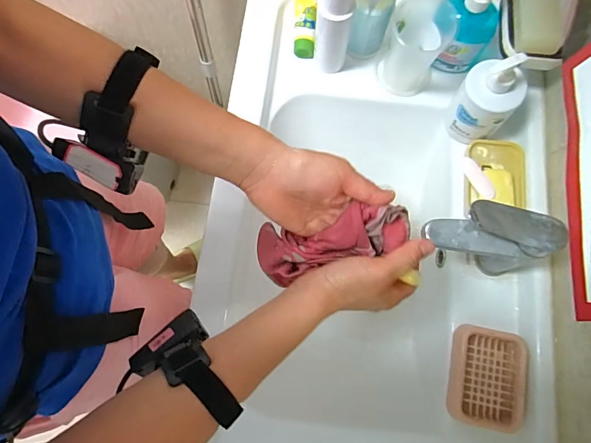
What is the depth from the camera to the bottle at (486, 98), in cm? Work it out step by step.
Edges: (525, 54), (451, 137)
Physical size across the view ~ 15.6 cm
Size in pixels = sqrt((525 - 451)**2 + (137 - 54)**2) = 111 px
Focal length ~ 400 px
Distance = focal length * physical size / size in pixels = 400 * 15.6 / 111 = 56.2 cm
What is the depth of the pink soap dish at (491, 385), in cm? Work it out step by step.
Edges: (487, 328), (487, 428)
Physical size across the view ~ 13.2 cm
Size in pixels = 428 - 328 = 100 px
Distance = focal length * physical size / size in pixels = 400 * 13.2 / 100 = 52.8 cm
